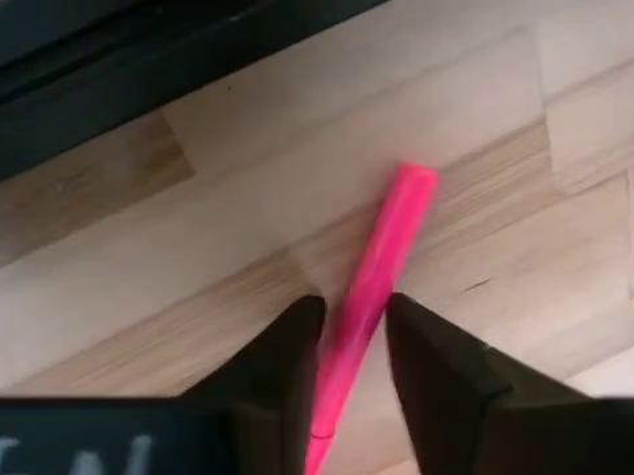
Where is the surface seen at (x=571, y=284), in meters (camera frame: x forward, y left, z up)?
(0.102, -0.061, -0.011)

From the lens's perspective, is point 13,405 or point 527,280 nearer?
point 13,405

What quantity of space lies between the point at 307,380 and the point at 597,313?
0.077m

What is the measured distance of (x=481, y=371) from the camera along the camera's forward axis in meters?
0.065

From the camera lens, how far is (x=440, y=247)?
0.091 metres

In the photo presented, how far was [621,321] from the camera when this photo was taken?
10.9 centimetres

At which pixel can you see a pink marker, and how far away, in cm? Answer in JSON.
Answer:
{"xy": [366, 297], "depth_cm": 8.9}

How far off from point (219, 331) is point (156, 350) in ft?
0.046

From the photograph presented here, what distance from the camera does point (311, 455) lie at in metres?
0.103

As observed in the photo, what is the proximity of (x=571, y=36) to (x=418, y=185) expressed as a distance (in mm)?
38

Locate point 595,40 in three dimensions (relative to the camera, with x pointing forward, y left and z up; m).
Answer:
(0.079, -0.051, 0.036)

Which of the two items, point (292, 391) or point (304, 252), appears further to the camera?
point (304, 252)

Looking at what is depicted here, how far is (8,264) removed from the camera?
77 mm

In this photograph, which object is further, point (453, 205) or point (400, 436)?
point (400, 436)

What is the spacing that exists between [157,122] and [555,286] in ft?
0.308

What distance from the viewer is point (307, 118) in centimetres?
7.6

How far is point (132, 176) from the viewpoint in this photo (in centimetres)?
7.5

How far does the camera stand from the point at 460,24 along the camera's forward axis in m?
0.074
